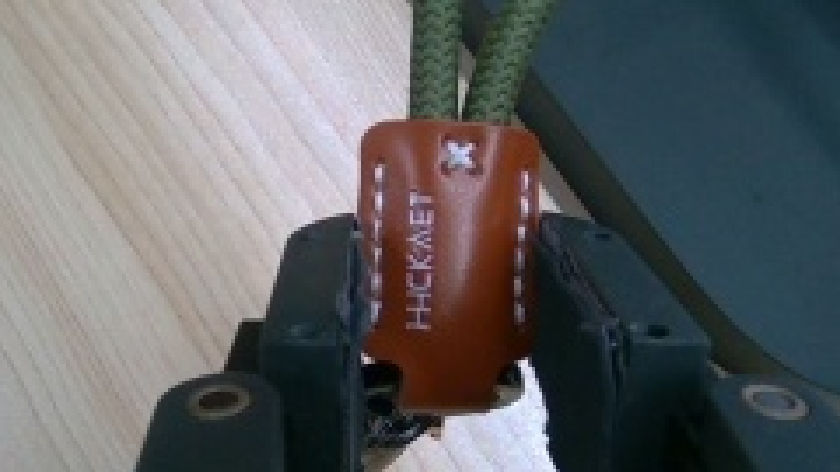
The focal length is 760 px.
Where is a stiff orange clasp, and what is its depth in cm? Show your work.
Location: (449, 173)
Opposite edges: (448, 124), (448, 410)
Size in pixels = 410 - 124 = 286 px
True size: about 3.7 cm
Depth = focal length * true size / size in pixels = 760 * 3.7 / 286 = 9.8 cm
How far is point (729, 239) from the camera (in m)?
0.246
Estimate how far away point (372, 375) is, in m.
0.099
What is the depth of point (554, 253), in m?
0.096
